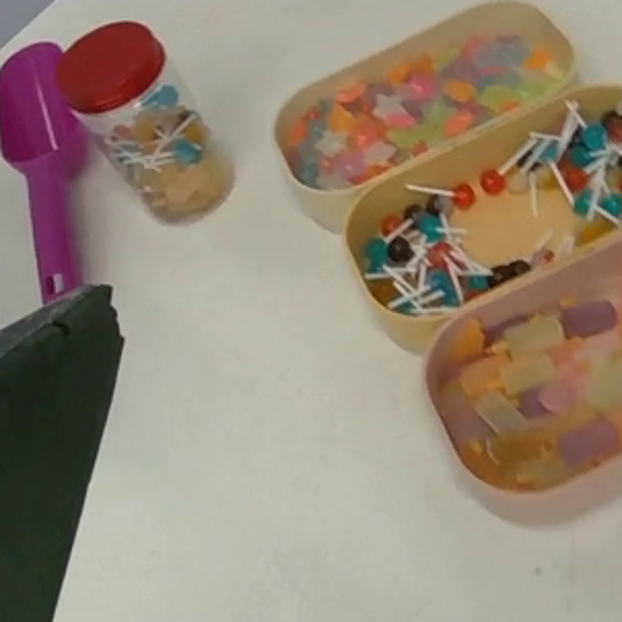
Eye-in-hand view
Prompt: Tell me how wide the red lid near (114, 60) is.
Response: About 6.1 centimetres.

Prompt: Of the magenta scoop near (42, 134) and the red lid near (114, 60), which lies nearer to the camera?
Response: The red lid.

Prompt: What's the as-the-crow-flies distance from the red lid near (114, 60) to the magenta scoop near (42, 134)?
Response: About 16.6 centimetres.

